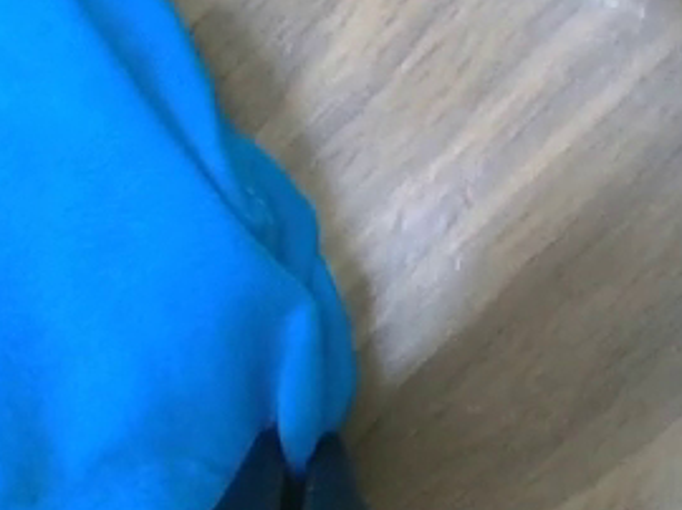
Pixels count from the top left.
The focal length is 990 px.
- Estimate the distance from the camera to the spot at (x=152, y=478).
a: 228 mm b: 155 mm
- b: 155 mm
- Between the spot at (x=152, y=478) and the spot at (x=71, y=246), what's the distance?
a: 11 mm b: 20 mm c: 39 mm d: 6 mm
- c: 39 mm
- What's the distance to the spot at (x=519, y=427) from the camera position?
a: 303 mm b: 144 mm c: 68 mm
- b: 144 mm
